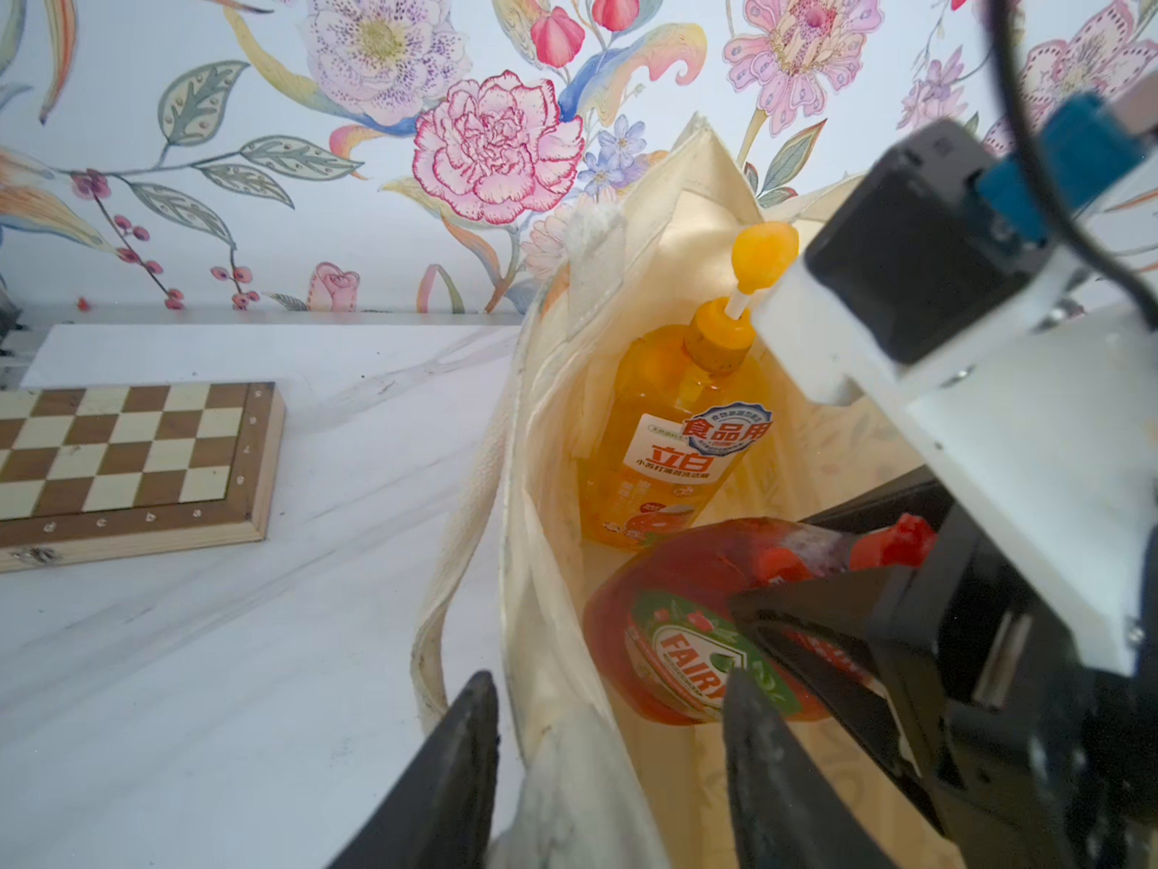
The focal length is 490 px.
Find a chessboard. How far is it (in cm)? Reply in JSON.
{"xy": [106, 472], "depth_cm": 33.1}
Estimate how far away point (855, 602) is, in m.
0.12
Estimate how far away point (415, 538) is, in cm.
38.7
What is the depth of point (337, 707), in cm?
31.1
